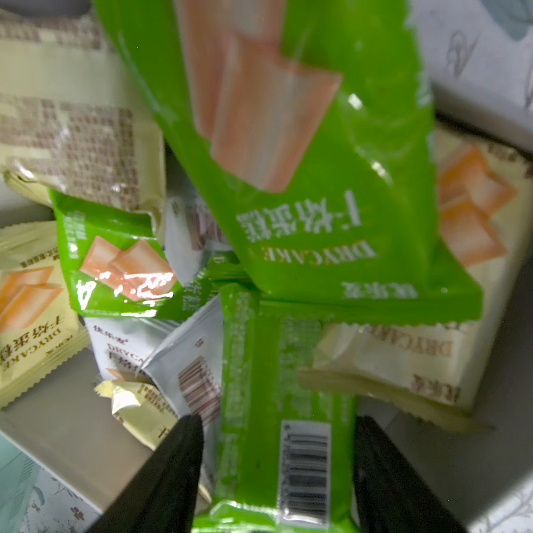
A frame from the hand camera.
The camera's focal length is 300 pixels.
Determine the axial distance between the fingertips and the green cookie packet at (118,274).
3.4 centimeters
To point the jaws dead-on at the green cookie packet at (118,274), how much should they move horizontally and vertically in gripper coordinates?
Left: 6.0 centimeters, up: 3.4 centimeters
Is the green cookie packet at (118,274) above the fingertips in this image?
Yes
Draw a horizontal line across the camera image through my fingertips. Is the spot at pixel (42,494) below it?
Yes
